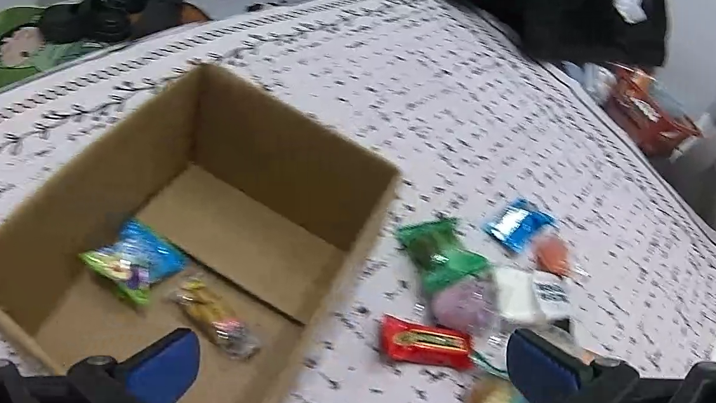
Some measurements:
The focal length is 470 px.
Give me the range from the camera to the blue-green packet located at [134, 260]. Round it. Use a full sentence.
From where the picture was taken, the blue-green packet located at [134, 260] is about 26 centimeters away.
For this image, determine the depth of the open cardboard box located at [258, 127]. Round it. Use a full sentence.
The estimated depth of the open cardboard box located at [258, 127] from the camera is 30 centimeters.
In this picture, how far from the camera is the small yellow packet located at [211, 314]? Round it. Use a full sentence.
Measured from the camera, the small yellow packet located at [211, 314] is 27 centimeters away.
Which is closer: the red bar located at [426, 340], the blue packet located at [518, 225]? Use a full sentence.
Comparing the red bar located at [426, 340] with the blue packet located at [518, 225], the nearer to the camera is the red bar.
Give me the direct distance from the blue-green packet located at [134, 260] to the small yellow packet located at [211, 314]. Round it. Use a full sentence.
A straight line from the blue-green packet located at [134, 260] to the small yellow packet located at [211, 314] would be 6 centimeters long.
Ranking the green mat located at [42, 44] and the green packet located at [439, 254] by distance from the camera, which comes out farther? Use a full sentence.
Of the green mat located at [42, 44] and the green packet located at [439, 254], the one with the larger depth is the green mat.
